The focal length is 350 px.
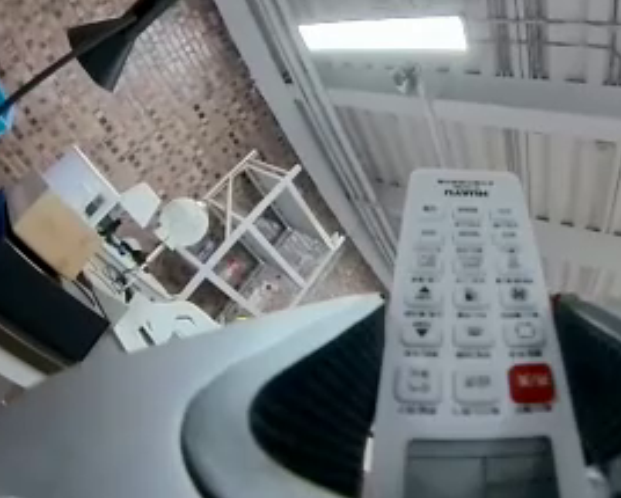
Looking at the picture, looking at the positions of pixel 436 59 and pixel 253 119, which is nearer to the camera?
pixel 436 59

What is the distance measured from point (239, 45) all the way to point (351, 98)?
3.319 feet

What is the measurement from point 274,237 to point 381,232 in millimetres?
1392

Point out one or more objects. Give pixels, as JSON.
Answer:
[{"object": "remote", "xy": [466, 341]}]

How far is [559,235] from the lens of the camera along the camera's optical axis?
2.695 metres

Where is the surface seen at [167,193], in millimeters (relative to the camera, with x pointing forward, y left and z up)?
(2809, 1084, 369)

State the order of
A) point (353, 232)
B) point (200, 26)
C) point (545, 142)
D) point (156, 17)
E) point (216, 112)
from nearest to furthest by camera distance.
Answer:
point (156, 17), point (545, 142), point (200, 26), point (216, 112), point (353, 232)

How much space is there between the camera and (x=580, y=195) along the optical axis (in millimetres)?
2262

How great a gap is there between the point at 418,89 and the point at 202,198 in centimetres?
193.4

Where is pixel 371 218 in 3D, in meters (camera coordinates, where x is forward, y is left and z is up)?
(4.140, -0.690, 0.333)

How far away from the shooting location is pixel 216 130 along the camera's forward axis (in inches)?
112.67

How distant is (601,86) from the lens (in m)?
1.412

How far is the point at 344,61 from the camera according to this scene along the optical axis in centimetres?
276.2

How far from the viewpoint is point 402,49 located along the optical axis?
1.608 meters

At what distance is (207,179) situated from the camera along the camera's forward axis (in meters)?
2.972

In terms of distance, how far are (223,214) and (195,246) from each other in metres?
0.321

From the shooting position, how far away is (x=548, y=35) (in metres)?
1.451

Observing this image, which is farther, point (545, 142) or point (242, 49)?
point (242, 49)
